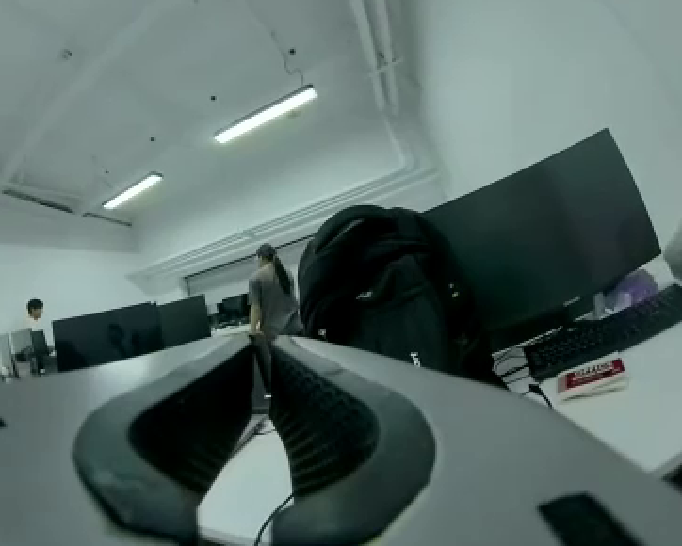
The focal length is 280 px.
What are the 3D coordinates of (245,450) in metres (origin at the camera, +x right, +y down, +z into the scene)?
(-0.225, 0.485, 0.702)

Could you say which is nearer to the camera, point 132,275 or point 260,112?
point 260,112

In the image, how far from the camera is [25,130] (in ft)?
5.330

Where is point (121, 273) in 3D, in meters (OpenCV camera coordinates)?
(-3.934, 0.196, 4.263)

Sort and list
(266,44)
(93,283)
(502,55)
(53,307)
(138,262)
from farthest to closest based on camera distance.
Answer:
1. (138,262)
2. (93,283)
3. (53,307)
4. (266,44)
5. (502,55)

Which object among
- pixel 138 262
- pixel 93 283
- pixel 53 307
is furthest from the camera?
pixel 138 262

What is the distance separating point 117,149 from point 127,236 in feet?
7.815

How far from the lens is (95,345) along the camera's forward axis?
982 millimetres

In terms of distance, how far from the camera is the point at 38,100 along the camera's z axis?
1419 millimetres

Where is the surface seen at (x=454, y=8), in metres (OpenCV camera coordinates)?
(0.771, -1.453, 1.222)

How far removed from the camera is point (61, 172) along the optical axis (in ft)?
8.341

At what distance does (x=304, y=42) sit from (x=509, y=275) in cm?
281.5

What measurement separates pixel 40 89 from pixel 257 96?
2.382 metres

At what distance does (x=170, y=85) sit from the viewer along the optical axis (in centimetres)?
213.5

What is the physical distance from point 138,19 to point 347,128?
8.900 feet

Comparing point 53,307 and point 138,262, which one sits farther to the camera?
point 138,262

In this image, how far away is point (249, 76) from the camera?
8.027ft

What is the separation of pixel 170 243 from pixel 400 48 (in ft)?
14.669

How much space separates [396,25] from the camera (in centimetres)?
208.5

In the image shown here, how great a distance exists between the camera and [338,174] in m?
3.545

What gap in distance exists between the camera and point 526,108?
4.003 feet

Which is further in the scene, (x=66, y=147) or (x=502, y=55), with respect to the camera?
(x=66, y=147)

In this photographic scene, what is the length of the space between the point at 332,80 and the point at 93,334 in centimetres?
332.4
